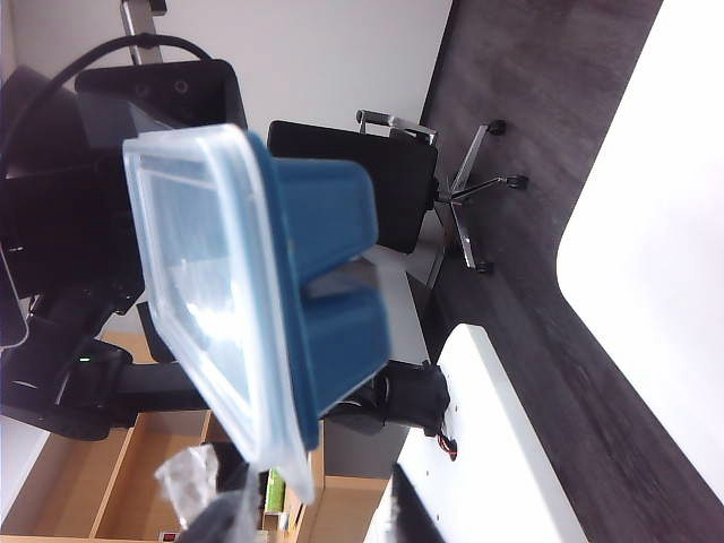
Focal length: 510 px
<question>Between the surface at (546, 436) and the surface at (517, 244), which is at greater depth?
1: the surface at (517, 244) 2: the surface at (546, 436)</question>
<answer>1</answer>
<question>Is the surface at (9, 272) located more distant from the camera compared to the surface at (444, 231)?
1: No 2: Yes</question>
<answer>1</answer>
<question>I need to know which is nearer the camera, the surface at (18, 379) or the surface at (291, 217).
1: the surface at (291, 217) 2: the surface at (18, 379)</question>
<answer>1</answer>
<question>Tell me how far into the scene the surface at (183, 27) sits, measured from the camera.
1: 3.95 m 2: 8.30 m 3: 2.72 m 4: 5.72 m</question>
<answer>3</answer>
